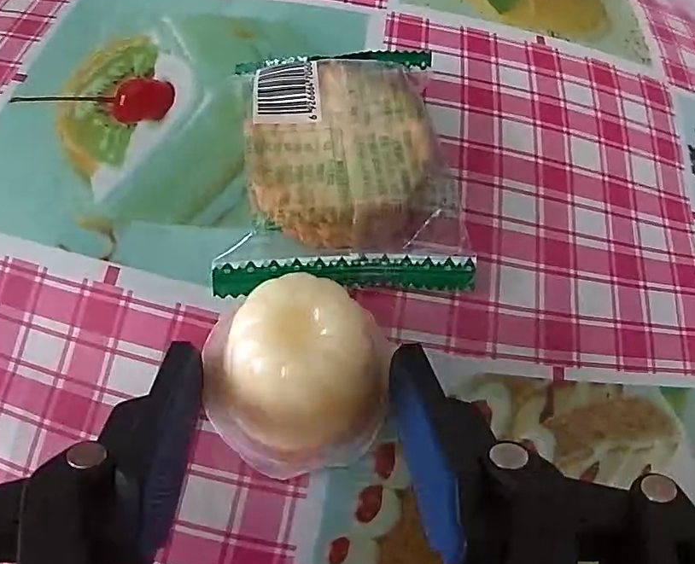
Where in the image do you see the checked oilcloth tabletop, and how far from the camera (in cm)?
[550,168], 16.1 cm

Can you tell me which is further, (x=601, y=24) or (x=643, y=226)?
(x=601, y=24)

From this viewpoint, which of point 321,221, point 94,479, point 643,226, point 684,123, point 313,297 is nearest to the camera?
point 94,479

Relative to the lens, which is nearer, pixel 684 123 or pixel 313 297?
pixel 313 297

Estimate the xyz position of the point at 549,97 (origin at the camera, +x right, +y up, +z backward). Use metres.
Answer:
(0.075, 0.064, -0.172)

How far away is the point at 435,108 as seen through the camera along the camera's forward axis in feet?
0.538

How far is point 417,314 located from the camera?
13.8 centimetres

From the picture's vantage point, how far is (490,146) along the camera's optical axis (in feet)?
0.528

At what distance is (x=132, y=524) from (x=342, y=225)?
0.275 feet

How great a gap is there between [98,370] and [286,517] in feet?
0.191

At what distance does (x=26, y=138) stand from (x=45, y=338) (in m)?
0.069

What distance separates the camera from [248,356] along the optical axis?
0.308 feet

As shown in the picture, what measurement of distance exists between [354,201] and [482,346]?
2.02 inches

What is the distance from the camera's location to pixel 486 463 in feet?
0.268

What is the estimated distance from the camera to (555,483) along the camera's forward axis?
77mm

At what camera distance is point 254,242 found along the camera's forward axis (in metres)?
0.136

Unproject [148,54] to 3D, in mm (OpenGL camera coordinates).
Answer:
(-67, 78, -158)

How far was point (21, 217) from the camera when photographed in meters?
0.132
